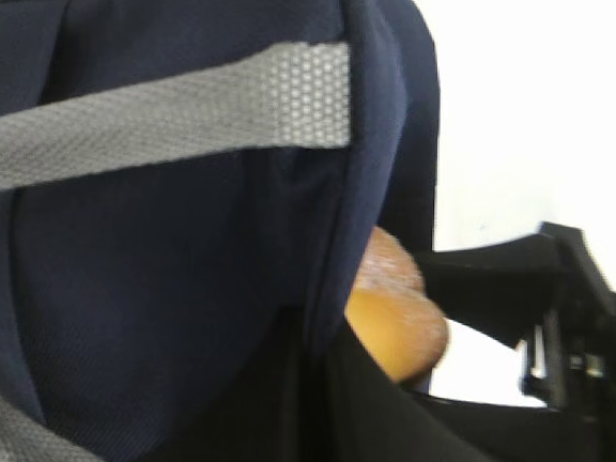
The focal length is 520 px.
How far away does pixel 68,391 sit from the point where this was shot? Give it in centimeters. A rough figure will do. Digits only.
13
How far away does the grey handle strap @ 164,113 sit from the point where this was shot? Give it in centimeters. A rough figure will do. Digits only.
10
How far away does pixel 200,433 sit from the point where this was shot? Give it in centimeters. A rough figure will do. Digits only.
7
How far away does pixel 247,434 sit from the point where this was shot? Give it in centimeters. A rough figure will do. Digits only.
7
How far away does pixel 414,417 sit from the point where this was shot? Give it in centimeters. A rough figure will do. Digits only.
8
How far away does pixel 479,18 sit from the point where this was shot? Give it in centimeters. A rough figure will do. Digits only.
46
